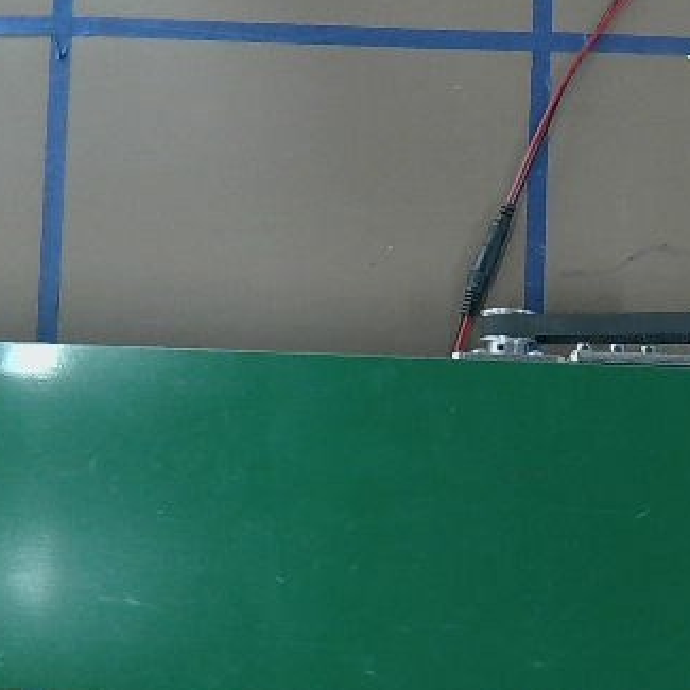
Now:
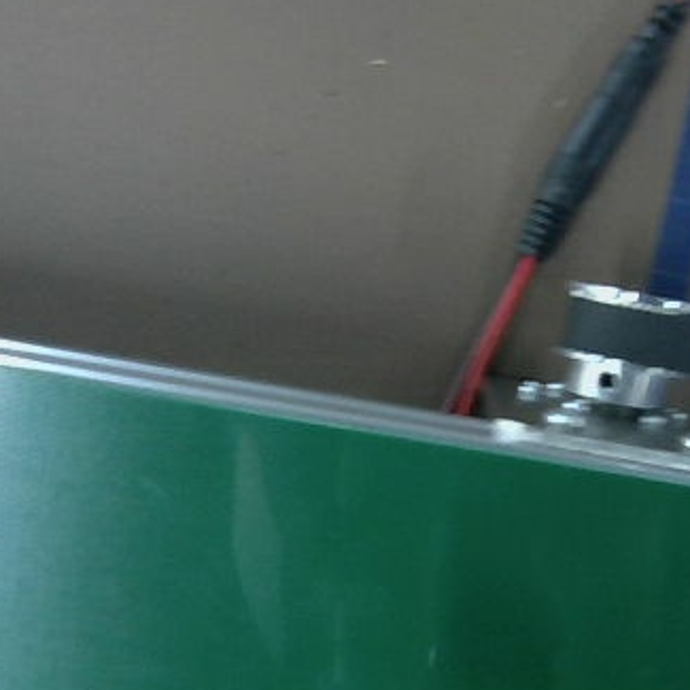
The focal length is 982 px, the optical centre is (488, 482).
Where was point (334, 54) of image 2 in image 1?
[371, 248]
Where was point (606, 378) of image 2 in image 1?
[501, 346]
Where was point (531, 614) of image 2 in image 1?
[475, 425]
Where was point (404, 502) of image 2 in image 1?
[419, 386]
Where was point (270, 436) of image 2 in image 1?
[367, 368]
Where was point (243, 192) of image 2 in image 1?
[339, 310]
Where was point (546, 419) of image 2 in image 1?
[471, 354]
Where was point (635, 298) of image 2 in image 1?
[503, 311]
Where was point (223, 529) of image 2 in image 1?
[354, 406]
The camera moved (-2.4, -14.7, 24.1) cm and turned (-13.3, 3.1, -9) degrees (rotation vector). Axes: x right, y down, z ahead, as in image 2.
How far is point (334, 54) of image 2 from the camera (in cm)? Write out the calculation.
In image 1: (371, 248)
Lens distortion: small
Corrected for the turn = (371, 248) rotated by (13.3, -3.1, 9) degrees = (365, -36)
Disparity in y = -36 - 54 = -90 px
Pixels from centre = -36 - 482 = -518 px
Depth = (focal length * move down - pixels from centre * move ahead) / disparity = (982 * (-14.7) - (-518) * 24.1) / (-90) = (-14435.4 - (-12483.8)) / (-90) = -1951.6 / (-90) = 21.7 cm
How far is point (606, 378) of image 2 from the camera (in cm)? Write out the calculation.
In image 1: (501, 346)
Lens distortion: small
Corrected for the turn = (501, 346) rotated by (13.3, -3.1, 9) degrees = (488, 102)
Disparity in y = 102 - 378 = -276 px
Pixels from centre = 102 - 482 = -380 px
Depth = (focal length * move down - pixels from centre * move ahead) / disparity = (982 * (-14.7) - (-380) * 24.1) / (-276) = (-14435.4 - (-9158)) / (-276) = -5277.4 / (-276) = 19.1 cm
